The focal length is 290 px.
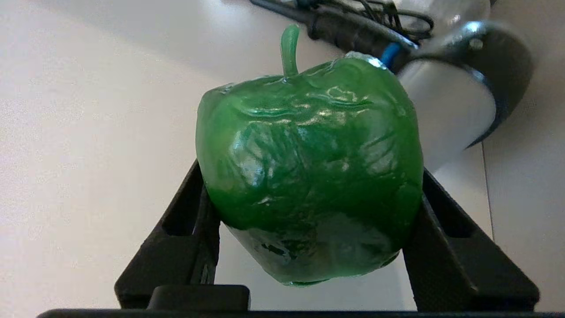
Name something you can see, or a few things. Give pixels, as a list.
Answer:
- glossy green bell pepper (309,176)

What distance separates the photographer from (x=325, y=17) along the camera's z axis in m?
0.29

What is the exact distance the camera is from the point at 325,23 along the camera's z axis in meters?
0.29
